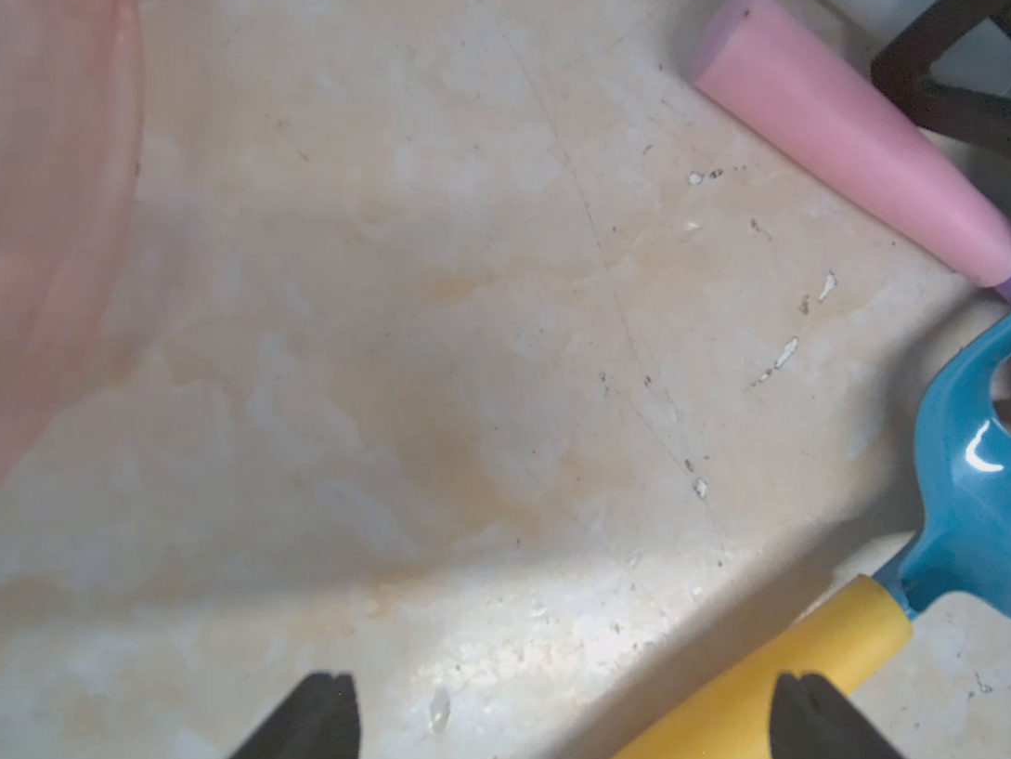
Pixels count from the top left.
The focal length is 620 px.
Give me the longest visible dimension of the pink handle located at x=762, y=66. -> 10.3 centimetres
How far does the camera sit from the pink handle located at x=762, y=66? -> 15.1 centimetres
